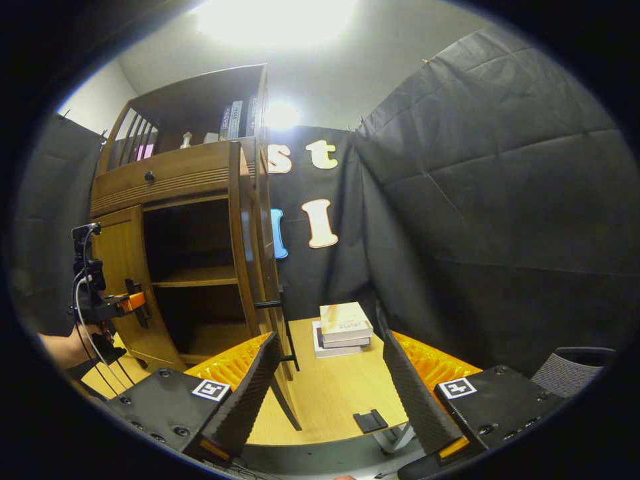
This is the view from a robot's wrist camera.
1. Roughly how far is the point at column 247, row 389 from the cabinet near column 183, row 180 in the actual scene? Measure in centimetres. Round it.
53 centimetres
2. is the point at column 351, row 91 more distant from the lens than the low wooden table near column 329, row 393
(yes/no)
yes
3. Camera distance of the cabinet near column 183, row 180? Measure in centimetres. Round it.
43 centimetres
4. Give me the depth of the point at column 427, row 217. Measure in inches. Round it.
30 inches
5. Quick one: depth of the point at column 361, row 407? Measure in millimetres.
377 millimetres
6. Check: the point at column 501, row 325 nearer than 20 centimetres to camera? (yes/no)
no
